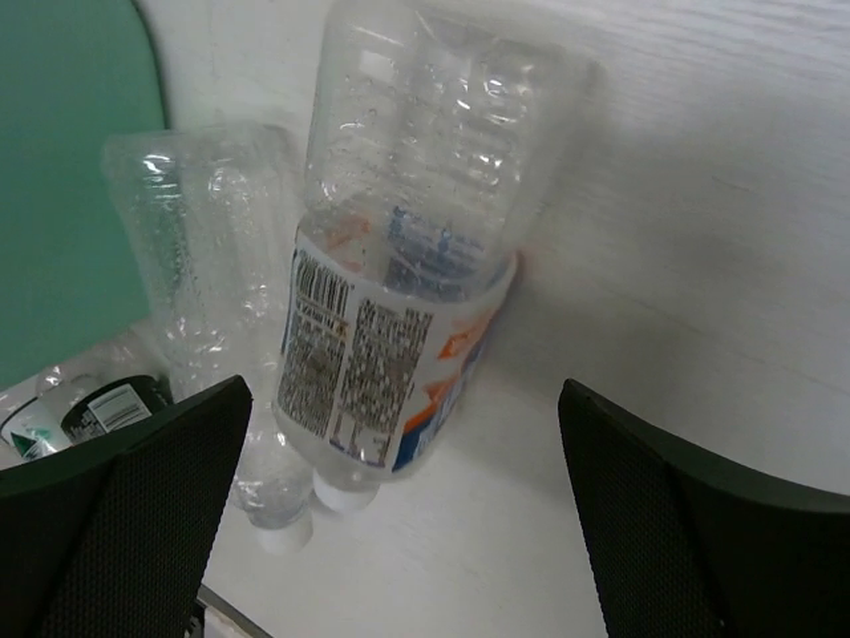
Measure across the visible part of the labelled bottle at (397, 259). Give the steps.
Real span ≈ 6.8 cm
Edge pixels: (300, 225), (503, 297)
Span in the image = √((503 - 300)² + (297 - 225)²) = 215 px
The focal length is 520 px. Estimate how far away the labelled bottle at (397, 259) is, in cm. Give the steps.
Depth = focal length · real span / span in the image = 520 · 6.8 / 215 = 16.4 cm
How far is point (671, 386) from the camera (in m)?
0.183
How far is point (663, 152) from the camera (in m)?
0.155
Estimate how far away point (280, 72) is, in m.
0.204
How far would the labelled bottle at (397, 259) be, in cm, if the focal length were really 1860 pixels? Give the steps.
Depth = focal length · real span / span in the image = 1860 · 6.8 / 215 = 58.8 cm
